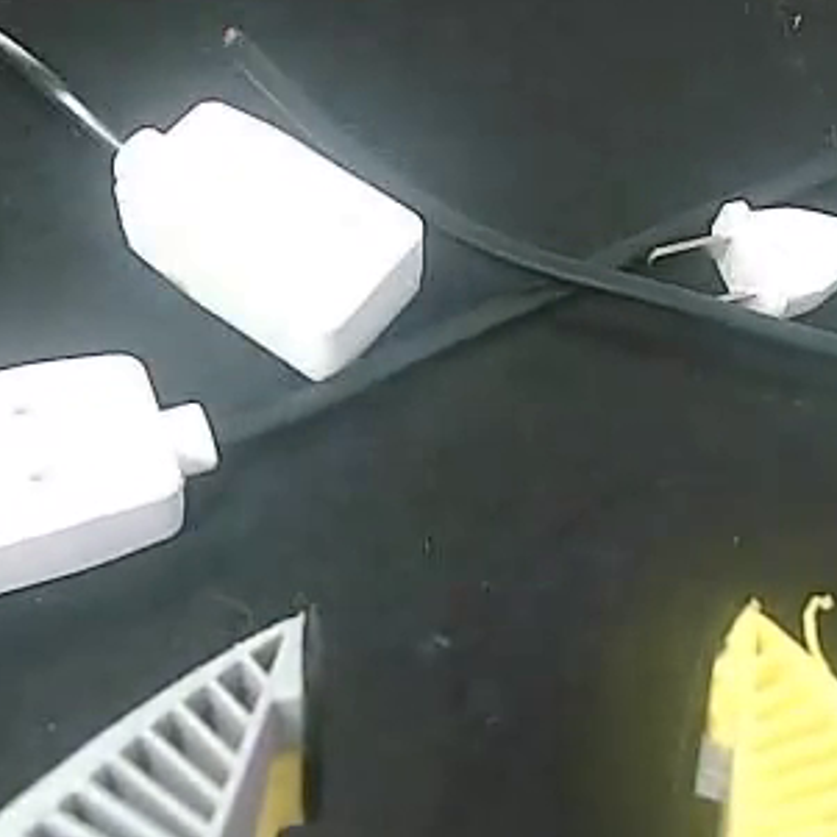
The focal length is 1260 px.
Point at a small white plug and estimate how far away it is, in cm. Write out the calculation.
Location: (785, 257)
Opposite edges: (790, 316), (795, 210)
Size in the image = sqrt((795 - 790)^2 + (316 - 210)^2) = 106 px
Real size ≈ 2.0 cm
Depth = focal length * real size / size in the image = 1260 * 2.0 / 106 = 23.8 cm
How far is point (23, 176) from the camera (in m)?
0.230
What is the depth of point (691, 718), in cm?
19.4
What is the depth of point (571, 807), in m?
0.188
